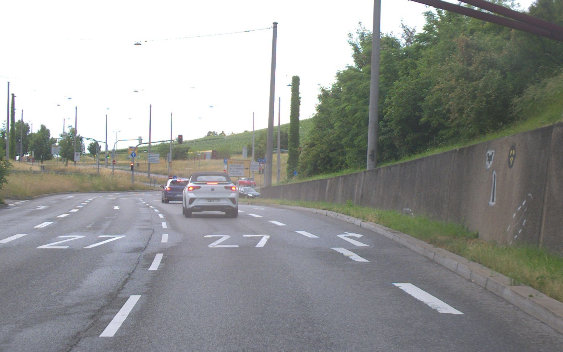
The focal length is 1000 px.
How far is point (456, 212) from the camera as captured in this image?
75.7ft

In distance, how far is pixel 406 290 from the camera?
41.4 ft

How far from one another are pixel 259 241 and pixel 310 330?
444 inches

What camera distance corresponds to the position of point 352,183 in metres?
41.6

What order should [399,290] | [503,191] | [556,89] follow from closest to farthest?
[399,290] < [503,191] < [556,89]

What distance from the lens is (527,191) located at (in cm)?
1723

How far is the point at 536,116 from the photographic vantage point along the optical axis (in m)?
26.3

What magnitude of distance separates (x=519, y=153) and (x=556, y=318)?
878 centimetres

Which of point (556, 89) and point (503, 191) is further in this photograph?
point (556, 89)

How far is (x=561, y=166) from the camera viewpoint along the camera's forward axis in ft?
50.7

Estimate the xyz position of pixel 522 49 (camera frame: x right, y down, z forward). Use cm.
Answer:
(688, -346, 2849)

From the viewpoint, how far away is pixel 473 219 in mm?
21293

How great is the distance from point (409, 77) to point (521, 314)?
1132 inches

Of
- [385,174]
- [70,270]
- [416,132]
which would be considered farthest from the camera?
[416,132]

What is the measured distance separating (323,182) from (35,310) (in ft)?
128

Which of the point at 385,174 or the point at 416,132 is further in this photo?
the point at 416,132

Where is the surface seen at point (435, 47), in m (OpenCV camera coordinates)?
(6.13, -4.87, 39.43)

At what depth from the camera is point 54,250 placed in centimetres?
1873

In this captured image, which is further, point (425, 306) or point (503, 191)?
point (503, 191)

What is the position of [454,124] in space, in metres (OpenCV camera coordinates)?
(5.63, -1.53, 32.44)

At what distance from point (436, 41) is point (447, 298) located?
2859cm

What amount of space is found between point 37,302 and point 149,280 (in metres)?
2.39

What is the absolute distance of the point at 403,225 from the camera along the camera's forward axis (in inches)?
922
